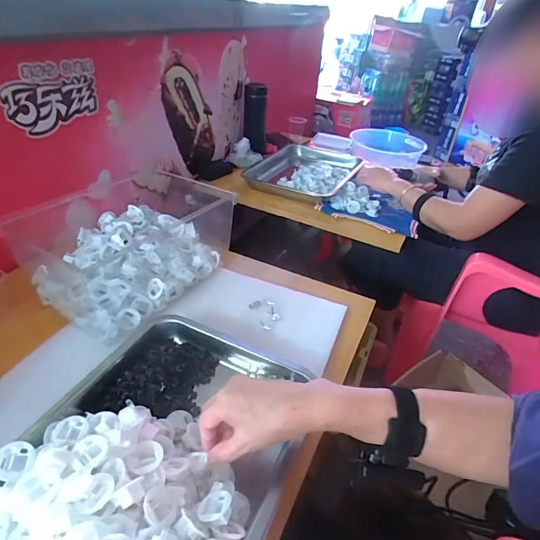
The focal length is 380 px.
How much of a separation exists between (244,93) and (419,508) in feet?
3.488

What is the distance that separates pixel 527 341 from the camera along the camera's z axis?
0.979 m

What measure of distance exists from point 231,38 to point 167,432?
95.1 centimetres

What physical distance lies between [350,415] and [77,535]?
254 mm

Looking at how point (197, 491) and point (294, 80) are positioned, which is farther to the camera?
point (294, 80)

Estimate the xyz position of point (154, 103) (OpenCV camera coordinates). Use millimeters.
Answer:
(-265, -385, 880)

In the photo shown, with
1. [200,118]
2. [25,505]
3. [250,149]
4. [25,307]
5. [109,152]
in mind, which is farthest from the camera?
[250,149]

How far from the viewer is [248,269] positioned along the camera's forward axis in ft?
2.545

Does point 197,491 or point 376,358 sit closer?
point 197,491

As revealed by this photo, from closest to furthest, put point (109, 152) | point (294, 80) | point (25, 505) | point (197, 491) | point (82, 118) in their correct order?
point (25, 505) < point (197, 491) < point (82, 118) < point (109, 152) < point (294, 80)

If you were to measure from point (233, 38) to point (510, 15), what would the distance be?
64.1 centimetres

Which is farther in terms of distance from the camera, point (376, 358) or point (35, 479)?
point (376, 358)

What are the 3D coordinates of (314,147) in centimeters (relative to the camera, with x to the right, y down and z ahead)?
(14.6, -40.4, 126.0)

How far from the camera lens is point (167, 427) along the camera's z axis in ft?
1.468

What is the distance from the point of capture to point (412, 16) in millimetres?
2087

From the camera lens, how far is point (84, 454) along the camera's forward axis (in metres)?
0.376

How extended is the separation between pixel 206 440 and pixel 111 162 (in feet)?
2.139

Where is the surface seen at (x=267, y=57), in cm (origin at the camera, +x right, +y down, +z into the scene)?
(-1.0, -72.8, 131.0)

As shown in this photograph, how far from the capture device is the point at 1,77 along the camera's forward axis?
1.952 feet

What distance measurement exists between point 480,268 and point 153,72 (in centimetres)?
84.7

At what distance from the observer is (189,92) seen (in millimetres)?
967

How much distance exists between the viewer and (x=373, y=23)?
2.177 m

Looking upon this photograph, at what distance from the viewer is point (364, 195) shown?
100.9 centimetres
